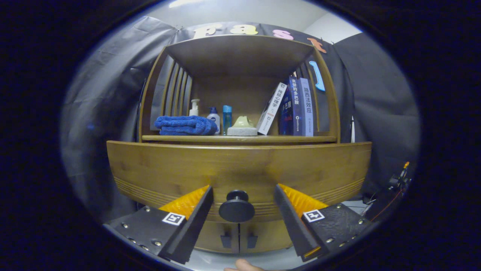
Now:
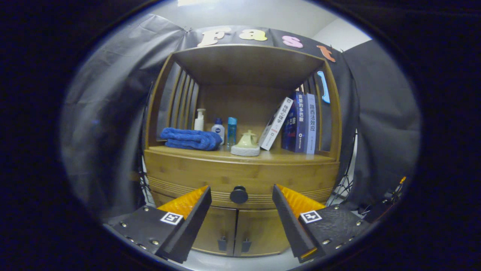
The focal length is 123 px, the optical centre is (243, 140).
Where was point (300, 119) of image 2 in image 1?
[296, 102]
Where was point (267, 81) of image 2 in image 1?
[260, 70]
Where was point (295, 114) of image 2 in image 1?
[290, 97]
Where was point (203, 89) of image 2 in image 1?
[196, 81]
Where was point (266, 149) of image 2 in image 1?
[264, 133]
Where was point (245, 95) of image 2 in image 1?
[238, 85]
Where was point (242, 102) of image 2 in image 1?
[236, 91]
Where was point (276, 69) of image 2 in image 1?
[267, 57]
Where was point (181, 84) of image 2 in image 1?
[174, 76]
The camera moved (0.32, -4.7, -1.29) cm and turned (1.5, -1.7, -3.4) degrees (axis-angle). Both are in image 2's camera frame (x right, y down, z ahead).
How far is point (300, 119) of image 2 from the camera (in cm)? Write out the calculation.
In image 1: (296, 102)
Lens distortion: too large to triangulate
Estimated depth ≈ 42.2 cm
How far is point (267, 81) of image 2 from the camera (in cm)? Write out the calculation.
In image 1: (260, 70)
Lens distortion: too large to triangulate
Estimated depth ≈ 54.0 cm
